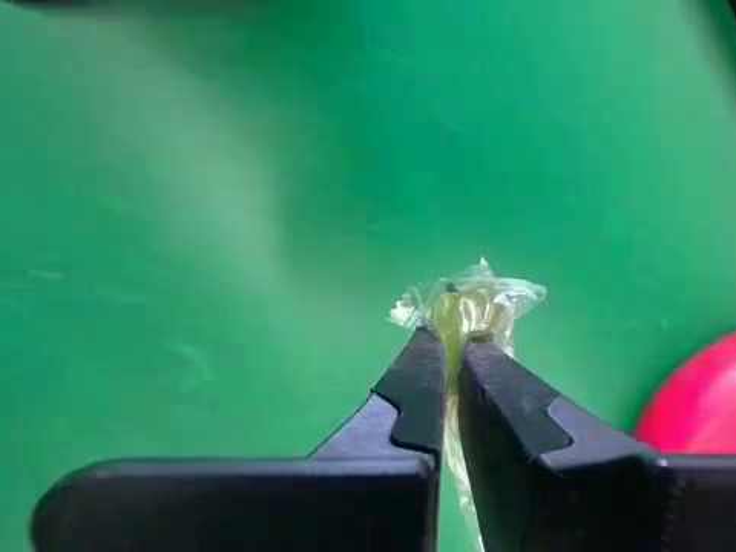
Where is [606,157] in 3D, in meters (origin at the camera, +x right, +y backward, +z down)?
(0.097, -0.194, -0.048)

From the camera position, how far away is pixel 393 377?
0.265 ft

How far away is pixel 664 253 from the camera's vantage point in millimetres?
202

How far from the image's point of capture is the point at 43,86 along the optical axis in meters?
0.193

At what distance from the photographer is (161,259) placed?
208 mm

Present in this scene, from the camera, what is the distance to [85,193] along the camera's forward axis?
0.202 m

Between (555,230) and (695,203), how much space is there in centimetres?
6.1

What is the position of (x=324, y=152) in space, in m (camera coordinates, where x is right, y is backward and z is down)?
(-0.017, -0.196, -0.048)

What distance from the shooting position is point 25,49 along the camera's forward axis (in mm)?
190

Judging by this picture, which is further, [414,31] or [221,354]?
[221,354]

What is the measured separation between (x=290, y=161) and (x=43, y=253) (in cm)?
10.5

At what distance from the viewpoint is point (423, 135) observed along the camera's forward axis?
19.4 cm

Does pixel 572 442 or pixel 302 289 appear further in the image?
pixel 302 289

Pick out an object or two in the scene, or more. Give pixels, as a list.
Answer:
- clear-wrapped candy [469, 301]

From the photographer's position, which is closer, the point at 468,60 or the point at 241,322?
the point at 468,60

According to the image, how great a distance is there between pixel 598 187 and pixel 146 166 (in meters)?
0.179

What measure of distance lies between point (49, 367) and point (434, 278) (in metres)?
0.165

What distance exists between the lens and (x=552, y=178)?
196 millimetres
